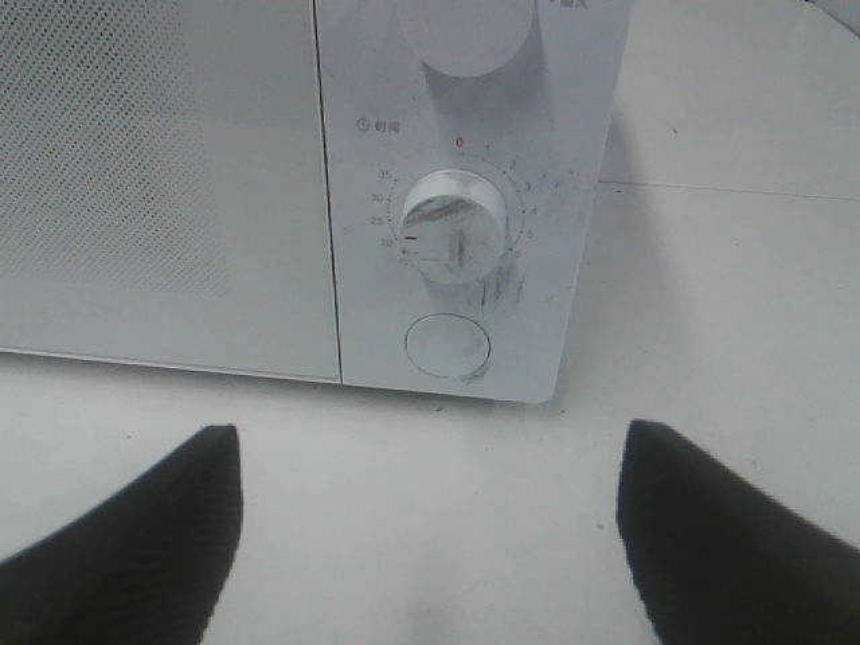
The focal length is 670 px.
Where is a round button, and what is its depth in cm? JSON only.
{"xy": [446, 343], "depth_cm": 27.6}
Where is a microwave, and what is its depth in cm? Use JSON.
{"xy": [329, 191], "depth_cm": 24.1}
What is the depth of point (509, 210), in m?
0.236
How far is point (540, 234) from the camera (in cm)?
24.1
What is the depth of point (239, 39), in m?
0.211
